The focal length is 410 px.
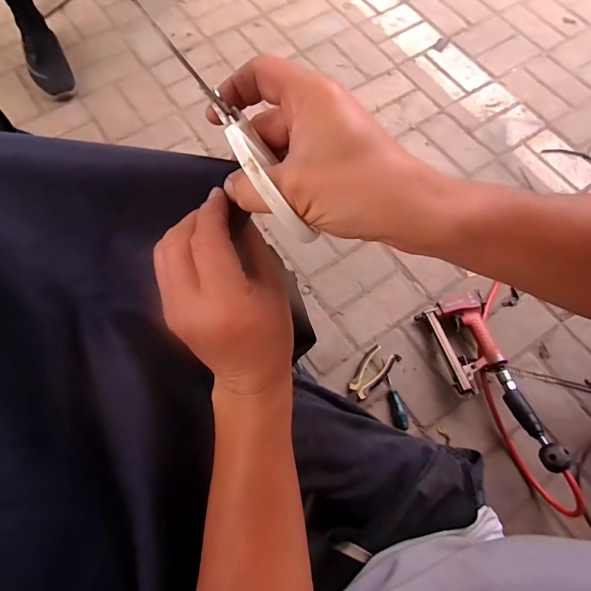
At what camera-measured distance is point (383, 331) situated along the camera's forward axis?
0.872 metres

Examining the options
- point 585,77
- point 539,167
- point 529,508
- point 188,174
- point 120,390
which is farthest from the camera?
point 585,77

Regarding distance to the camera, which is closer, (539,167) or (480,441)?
(480,441)

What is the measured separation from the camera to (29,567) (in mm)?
302

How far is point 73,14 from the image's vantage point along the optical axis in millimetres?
1204

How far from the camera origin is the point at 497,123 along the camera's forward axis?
107.2cm

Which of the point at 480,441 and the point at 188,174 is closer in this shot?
the point at 188,174

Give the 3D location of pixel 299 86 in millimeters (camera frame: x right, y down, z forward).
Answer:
(2, -105, 204)

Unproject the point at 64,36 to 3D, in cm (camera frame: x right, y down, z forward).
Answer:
(-66.7, -74.7, 117.5)

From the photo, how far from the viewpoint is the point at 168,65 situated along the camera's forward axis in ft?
3.850

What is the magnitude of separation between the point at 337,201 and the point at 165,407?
246 millimetres

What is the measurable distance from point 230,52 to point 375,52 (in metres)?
0.421

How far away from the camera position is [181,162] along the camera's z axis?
0.817 ft

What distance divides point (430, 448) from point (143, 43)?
4.237ft

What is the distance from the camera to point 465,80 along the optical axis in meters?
1.117

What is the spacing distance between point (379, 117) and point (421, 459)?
912mm

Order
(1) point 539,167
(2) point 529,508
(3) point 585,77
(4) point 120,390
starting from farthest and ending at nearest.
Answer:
(3) point 585,77 > (1) point 539,167 > (2) point 529,508 > (4) point 120,390

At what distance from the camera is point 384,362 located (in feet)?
2.759

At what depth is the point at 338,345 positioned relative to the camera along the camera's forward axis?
2.838ft

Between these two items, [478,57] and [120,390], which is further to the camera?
[478,57]

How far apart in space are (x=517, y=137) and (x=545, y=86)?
0.673 feet

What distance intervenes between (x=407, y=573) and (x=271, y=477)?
0.536 ft

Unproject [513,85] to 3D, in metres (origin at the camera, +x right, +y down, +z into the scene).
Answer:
(0.600, -0.577, 1.119)
